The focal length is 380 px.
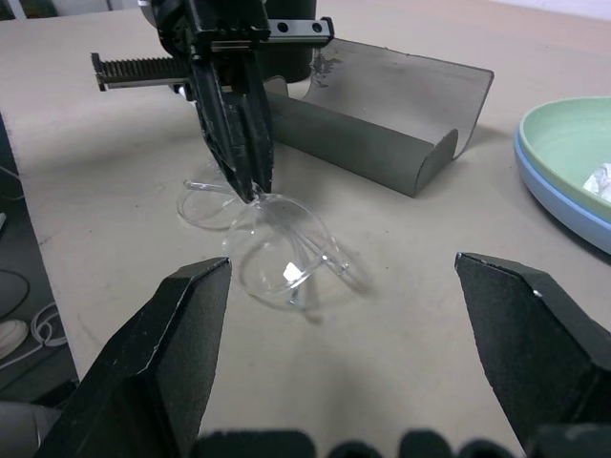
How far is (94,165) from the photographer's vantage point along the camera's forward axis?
235 mm

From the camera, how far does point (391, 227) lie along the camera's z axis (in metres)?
0.192

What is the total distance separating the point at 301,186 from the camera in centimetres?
21.0

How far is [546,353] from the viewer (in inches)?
2.60

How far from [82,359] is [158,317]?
9.6 centimetres

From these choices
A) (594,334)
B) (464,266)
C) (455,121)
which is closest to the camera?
(594,334)

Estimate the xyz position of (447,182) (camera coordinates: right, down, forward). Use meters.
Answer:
(0.085, -0.027, 0.219)

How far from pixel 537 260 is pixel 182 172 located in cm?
19.1

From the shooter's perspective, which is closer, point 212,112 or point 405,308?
point 405,308

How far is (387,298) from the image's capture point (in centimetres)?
15.9

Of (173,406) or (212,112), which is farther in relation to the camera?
(212,112)

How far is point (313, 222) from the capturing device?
192 millimetres

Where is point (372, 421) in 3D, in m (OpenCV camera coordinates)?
(0.023, 0.062, 0.121)

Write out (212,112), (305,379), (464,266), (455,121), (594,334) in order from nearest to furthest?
1. (594,334)
2. (464,266)
3. (305,379)
4. (212,112)
5. (455,121)

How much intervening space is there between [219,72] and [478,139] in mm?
172

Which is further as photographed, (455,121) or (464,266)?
(455,121)

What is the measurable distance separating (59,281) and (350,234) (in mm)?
136

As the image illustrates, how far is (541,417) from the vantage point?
0.223ft

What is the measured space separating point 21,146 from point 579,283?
336mm

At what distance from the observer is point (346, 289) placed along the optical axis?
163 mm

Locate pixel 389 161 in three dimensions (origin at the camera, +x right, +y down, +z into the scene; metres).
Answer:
(0.048, -0.036, 0.201)

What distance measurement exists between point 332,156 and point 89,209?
0.456 feet

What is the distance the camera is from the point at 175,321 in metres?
0.066
